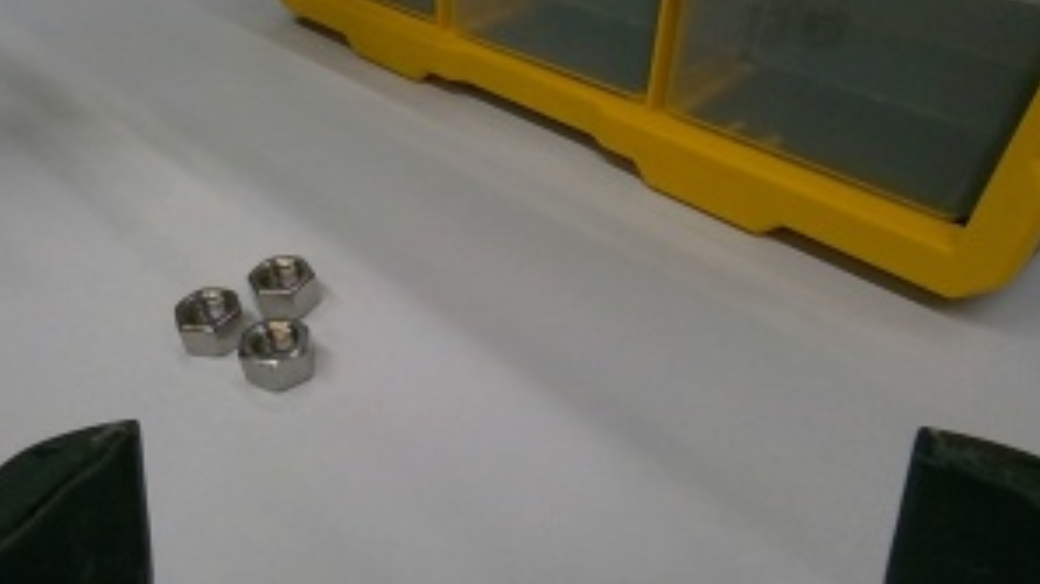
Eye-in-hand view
Question: Would a 10mm slot accommodate the shiny steel hex nut at pixel <278, 354> widthwise?
Answer: no

Question: Let's figure out how wide the smaller hex nut at pixel <208, 312> is. Report lengths in mm.
Answer: 20mm

